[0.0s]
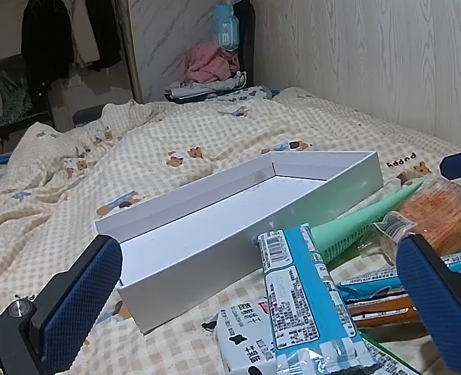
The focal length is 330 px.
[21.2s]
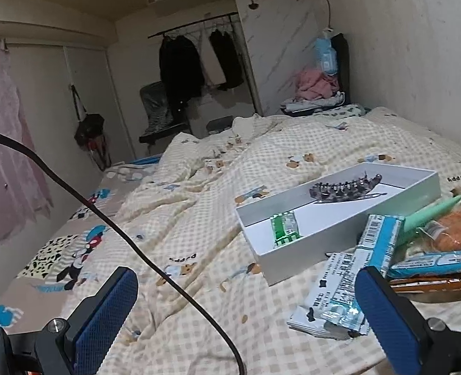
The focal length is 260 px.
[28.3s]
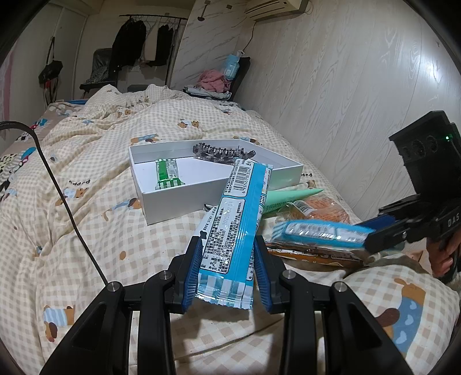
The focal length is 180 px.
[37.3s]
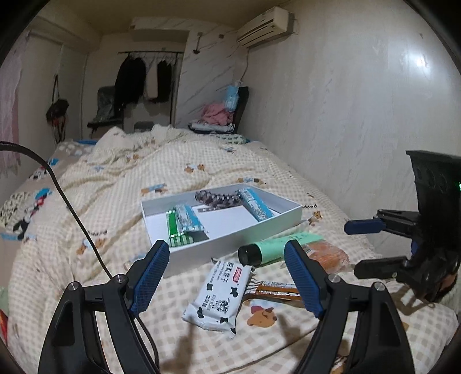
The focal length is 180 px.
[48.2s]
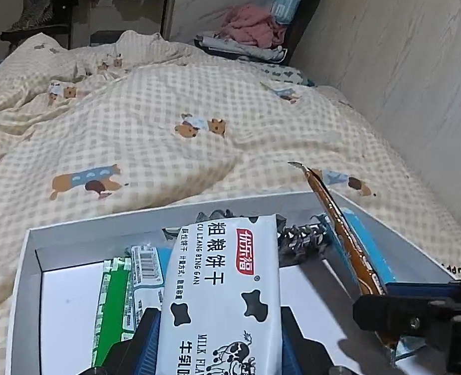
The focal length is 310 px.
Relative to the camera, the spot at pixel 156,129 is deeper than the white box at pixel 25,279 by 23.4 centimetres.
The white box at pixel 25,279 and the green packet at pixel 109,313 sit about 5.6 centimetres from each other.
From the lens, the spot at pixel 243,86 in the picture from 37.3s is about 164.2 centimetres away.
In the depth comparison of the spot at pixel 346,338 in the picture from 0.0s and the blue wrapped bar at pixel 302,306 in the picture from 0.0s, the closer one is the spot at pixel 346,338 in the picture from 0.0s.
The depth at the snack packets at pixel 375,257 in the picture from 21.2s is 19.5 centimetres.
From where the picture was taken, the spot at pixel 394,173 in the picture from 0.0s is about 44.6 centimetres away.
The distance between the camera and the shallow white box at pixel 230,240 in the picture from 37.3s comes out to 23.4 centimetres.
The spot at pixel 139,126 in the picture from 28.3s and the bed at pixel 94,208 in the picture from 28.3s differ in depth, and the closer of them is the bed at pixel 94,208 in the picture from 28.3s.
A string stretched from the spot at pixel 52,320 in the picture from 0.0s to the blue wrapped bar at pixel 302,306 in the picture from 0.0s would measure 12.0 centimetres.
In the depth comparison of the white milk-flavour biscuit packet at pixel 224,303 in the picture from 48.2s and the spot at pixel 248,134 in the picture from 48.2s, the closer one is the white milk-flavour biscuit packet at pixel 224,303 in the picture from 48.2s.
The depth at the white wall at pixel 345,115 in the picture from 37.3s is 65.7 centimetres.
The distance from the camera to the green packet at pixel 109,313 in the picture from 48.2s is 14.9 centimetres.
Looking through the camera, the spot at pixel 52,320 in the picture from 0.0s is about 7.1 centimetres away.
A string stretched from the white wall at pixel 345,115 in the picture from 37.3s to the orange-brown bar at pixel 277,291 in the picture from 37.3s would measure 88.5 centimetres.
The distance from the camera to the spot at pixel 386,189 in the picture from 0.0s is 29.2 centimetres.
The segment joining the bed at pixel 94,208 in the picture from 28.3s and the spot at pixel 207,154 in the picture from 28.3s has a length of 23.5 centimetres.
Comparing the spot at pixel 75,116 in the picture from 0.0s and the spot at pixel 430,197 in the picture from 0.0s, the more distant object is the spot at pixel 75,116 in the picture from 0.0s.
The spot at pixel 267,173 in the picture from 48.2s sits 35.5 centimetres from the camera.
